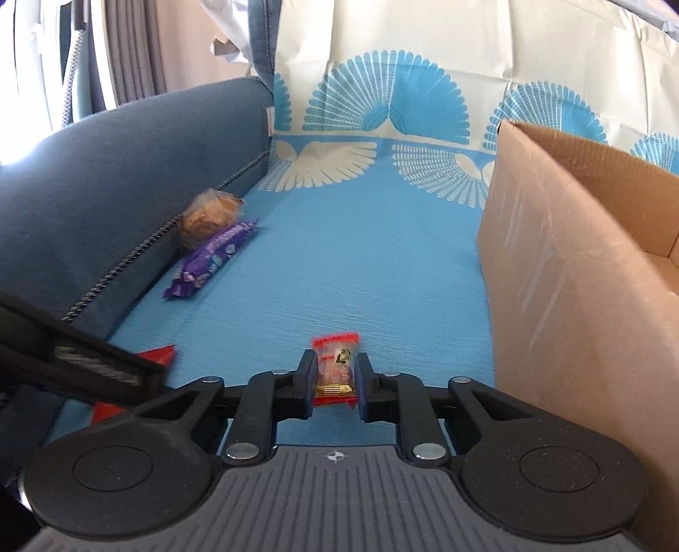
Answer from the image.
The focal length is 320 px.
How much is the distance from the open brown cardboard box seen at (x=565, y=263) to pixel (x=565, y=268)? Use inches.
0.1 inches
How much is the distance from pixel (x=560, y=336) to pixel (x=209, y=233)?
(a) 11.9 inches
(b) 6.6 inches
(c) 3.6 inches
(d) 21.5 inches
(a) 11.9 inches
How much is the distance from pixel (x=287, y=261) to pixel (x=349, y=53)?
(a) 25.8 inches
(b) 9.7 inches
(c) 15.8 inches
(c) 15.8 inches
How much is the distance from pixel (x=361, y=189) to pixel (x=296, y=423)?
(a) 25.0 inches
(b) 12.7 inches
(b) 12.7 inches
Where along the depth axis is the open brown cardboard box seen at (x=565, y=263), counting from the camera?
(a) 6.2 inches
(b) 4.2 inches
(b) 4.2 inches
Checking: how far is pixel (x=565, y=268) from my camera right now?
(a) 4.2 inches
(b) 1.5 inches
(c) 2.5 inches
(a) 4.2 inches
